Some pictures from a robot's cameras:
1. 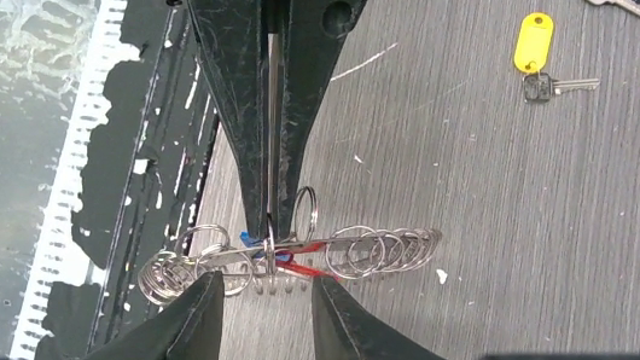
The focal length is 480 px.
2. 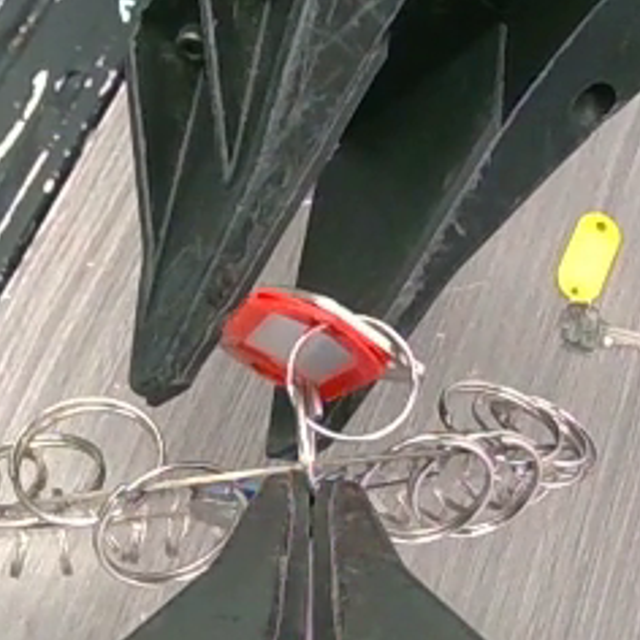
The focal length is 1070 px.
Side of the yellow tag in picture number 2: right.
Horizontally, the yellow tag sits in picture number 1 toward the right.
